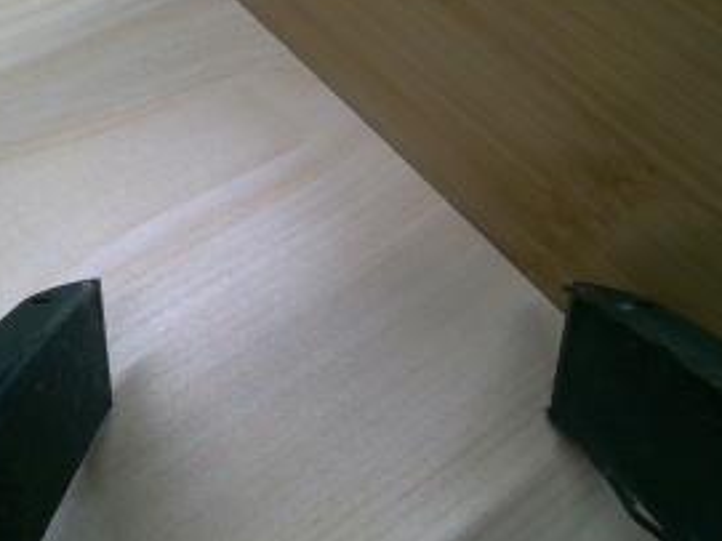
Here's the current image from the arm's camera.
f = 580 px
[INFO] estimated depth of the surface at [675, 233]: 12.7 centimetres
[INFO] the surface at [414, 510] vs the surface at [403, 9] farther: the surface at [403, 9]
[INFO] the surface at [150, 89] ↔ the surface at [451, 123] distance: 10.0 centimetres
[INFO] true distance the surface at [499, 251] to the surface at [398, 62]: 6.0 centimetres
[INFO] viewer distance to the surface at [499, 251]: 17.1 centimetres
